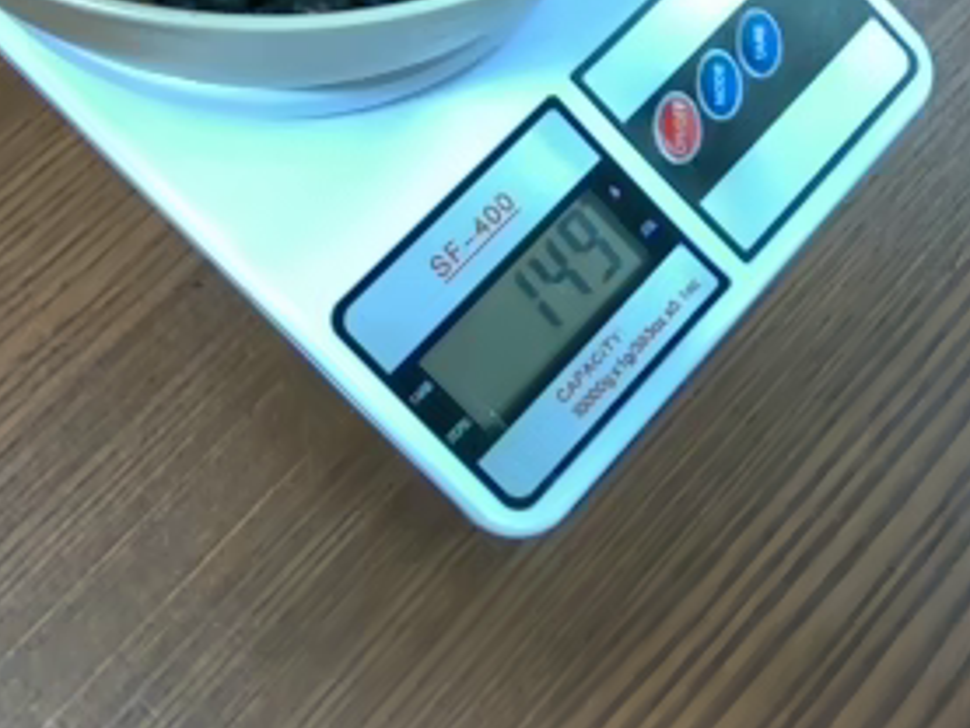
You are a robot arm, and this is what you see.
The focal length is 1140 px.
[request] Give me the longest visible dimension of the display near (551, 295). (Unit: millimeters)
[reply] 51
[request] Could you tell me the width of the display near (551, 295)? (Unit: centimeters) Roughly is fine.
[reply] 2
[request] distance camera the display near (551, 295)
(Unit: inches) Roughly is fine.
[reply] 9
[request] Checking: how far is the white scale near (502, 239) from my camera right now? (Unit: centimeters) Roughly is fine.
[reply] 23
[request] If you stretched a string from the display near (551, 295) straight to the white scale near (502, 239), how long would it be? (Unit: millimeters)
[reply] 15
